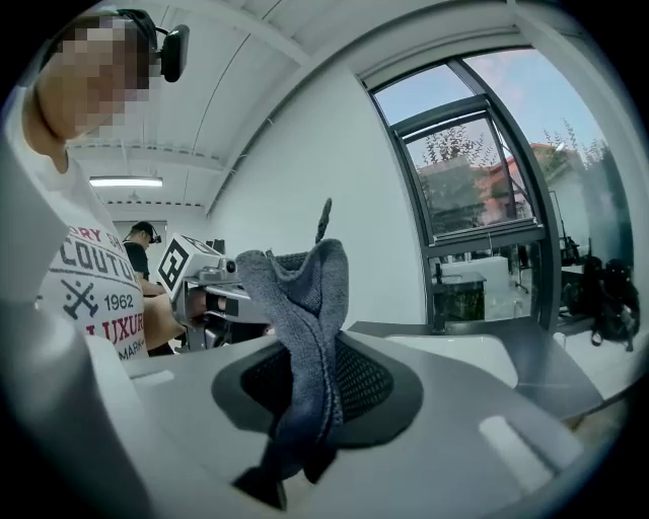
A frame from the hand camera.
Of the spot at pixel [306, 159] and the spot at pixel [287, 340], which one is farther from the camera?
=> spot at pixel [306, 159]
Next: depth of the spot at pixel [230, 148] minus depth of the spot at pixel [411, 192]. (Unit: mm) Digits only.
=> 987
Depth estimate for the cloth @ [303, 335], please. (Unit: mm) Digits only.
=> 82
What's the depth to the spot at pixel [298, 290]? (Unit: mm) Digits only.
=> 93
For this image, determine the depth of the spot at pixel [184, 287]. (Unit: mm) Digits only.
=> 153
